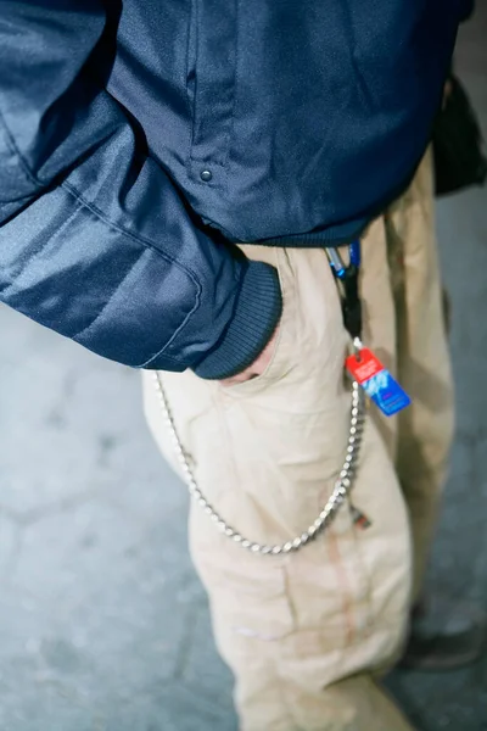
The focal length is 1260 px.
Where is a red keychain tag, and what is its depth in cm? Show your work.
Position in the image: (376, 381)
Endpoints: (353, 355), (401, 409)
Span in the image = sqrt((401 - 353)^2 + (409 - 355)^2) = 72 px
Real span ≈ 7.1 cm
Depth = focal length * real span / span in the image = 1260 * 7.1 / 72 = 124.2 cm
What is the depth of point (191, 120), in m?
1.076
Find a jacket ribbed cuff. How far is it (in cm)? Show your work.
Position in the image: (246, 324)
Endpoints: (218, 379), (275, 269)
Span in the image = sqrt((275 - 218)^2 + (379 - 269)^2) = 124 px
Real span ≈ 11.2 cm
Depth = focal length * real span / span in the image = 1260 * 11.2 / 124 = 113.8 cm
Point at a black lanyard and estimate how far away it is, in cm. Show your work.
Position in the image: (348, 288)
Endpoints: (350, 245), (356, 345)
Span in the image = sqrt((356 - 350)^2 + (345 - 245)^2) = 100 px
Real span ≈ 9.8 cm
Depth = focal length * real span / span in the image = 1260 * 9.8 / 100 = 123.5 cm
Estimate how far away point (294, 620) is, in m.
1.317
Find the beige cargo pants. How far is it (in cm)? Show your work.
Position in the image: (291, 473)
Endpoints: (281, 726), (427, 156)
Span in the image = sqrt((427 - 281)^2 + (726 - 156)^2) = 588 px
Real span ≈ 61.8 cm
Depth = focal length * real span / span in the image = 1260 * 61.8 / 588 = 132.4 cm
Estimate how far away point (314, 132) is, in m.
1.110
